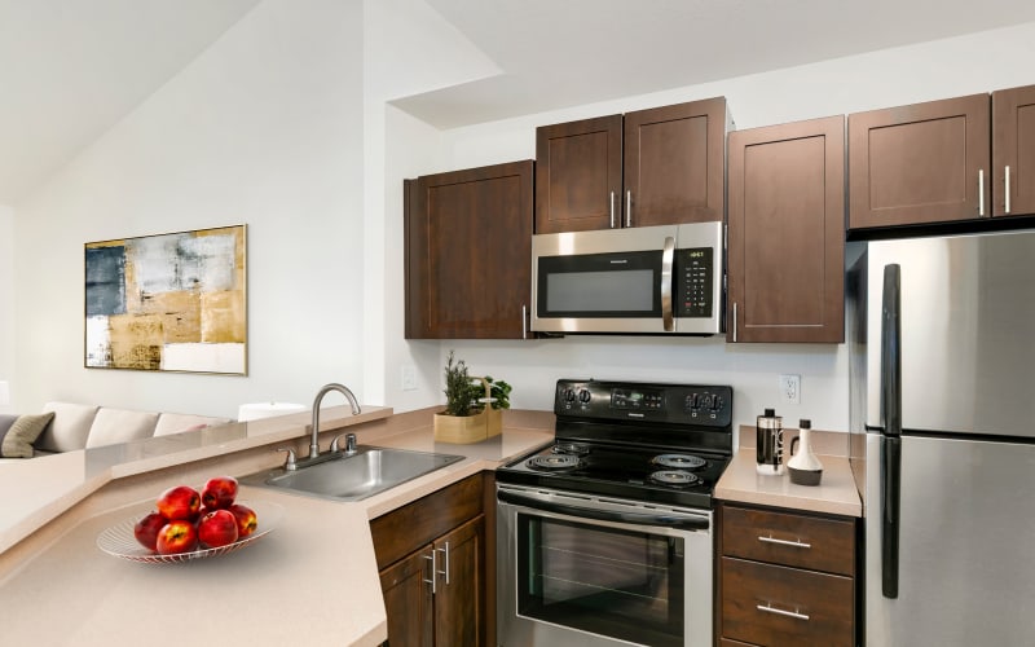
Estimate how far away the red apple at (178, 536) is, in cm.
121.0
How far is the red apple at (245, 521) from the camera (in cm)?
128.5
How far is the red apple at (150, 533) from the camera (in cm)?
122.7
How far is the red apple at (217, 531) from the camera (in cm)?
123.0
